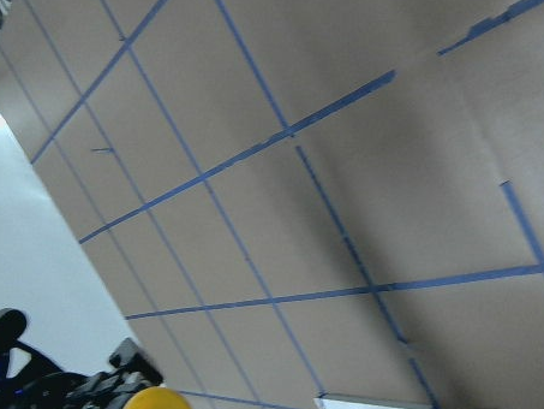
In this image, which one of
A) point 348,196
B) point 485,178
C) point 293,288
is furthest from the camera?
point 293,288

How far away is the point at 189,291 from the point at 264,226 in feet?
1.163

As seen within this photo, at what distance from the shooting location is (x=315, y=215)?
2.474 ft

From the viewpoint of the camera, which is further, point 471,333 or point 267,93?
point 267,93

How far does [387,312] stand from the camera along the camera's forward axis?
0.740m

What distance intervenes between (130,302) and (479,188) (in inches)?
40.59

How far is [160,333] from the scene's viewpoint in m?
1.328

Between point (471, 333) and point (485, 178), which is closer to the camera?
point (485, 178)

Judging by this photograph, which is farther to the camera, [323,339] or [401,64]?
[323,339]

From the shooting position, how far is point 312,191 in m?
0.736

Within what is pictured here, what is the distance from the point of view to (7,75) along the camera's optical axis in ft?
4.118

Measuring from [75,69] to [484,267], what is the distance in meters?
0.795

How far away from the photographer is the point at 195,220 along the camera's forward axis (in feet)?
3.217

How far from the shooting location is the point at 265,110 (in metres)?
0.726

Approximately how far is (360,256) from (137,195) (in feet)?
1.727

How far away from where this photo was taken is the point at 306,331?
2.925 feet

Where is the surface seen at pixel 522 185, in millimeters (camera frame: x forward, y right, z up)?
(530, 234, 17)

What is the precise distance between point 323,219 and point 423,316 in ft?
0.579

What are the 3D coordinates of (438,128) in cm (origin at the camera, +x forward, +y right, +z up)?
(56.4, 16.6, 7.6)

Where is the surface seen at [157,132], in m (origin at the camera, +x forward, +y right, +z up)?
(0.929, -0.190, 0.119)

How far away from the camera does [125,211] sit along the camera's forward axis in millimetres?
1155

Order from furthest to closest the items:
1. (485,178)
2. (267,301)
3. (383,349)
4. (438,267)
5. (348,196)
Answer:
(267,301)
(383,349)
(348,196)
(438,267)
(485,178)

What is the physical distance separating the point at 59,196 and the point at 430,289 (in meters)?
1.028
